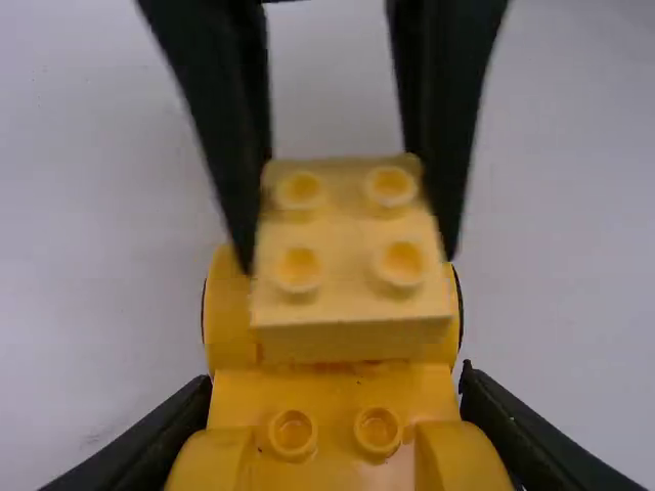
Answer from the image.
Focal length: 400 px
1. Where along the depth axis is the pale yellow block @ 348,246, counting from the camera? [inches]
It's 2.7 in away.
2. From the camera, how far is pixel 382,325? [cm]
Roughly 6.4 cm from the viewpoint.
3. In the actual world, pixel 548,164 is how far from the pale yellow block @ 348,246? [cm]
The distance is about 13.1 cm.
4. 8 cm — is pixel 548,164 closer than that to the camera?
No.
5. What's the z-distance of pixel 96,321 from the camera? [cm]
11.5 cm or so.
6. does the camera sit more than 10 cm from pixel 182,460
No.
